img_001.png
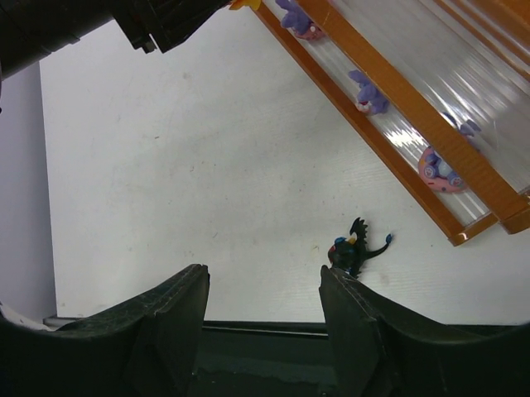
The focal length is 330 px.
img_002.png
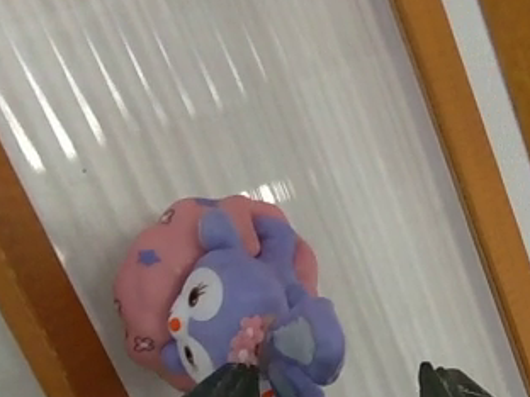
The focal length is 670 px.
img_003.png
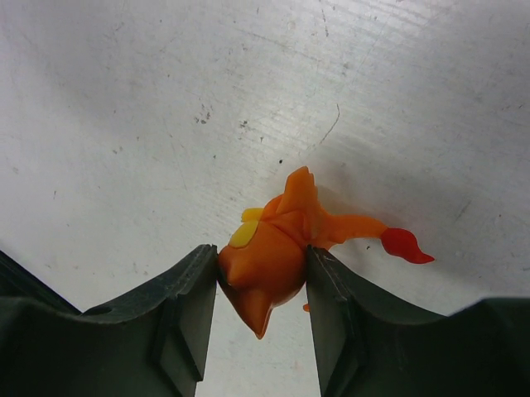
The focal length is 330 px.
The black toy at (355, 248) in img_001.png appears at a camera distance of 16.3 inches.
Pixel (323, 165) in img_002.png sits 9.5 inches from the camera.
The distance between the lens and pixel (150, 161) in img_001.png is 24.8 inches.
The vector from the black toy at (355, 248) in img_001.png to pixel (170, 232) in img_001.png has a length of 13.7 inches.
